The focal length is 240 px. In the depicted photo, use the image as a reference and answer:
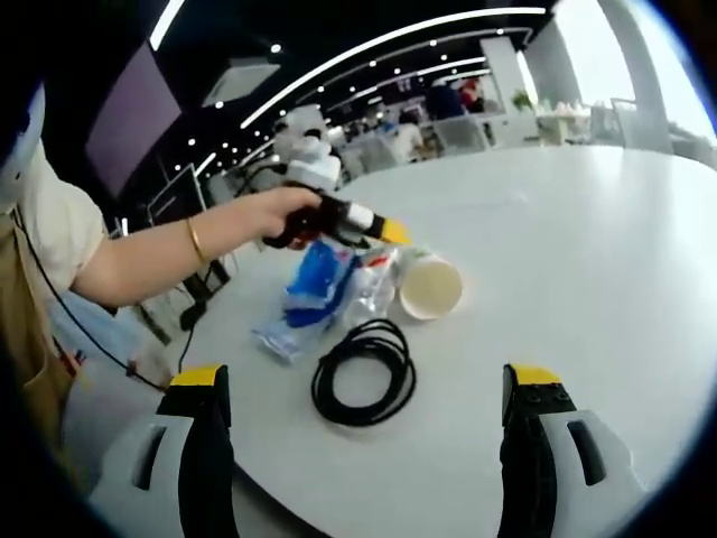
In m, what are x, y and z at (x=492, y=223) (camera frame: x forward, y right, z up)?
(0.375, 0.229, 0.073)

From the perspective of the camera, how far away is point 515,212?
1.225 ft

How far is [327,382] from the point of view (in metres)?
0.222

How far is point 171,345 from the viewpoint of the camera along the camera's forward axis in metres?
0.436

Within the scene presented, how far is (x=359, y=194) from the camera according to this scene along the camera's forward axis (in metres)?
0.880

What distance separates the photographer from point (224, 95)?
2340mm

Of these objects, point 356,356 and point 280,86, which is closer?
point 356,356

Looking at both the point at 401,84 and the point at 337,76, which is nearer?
the point at 401,84

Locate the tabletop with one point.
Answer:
[583,247]

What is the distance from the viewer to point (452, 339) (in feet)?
0.743

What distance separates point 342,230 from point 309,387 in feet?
0.615

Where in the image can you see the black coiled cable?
(365,372)

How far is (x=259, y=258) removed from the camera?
69.2 cm

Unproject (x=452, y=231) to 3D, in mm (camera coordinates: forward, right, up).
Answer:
(404, 159, 59)

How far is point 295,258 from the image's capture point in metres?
0.574

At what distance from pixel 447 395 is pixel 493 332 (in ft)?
0.267

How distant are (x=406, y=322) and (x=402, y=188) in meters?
0.567

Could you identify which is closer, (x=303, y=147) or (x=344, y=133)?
(x=303, y=147)

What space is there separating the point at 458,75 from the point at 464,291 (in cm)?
589.4
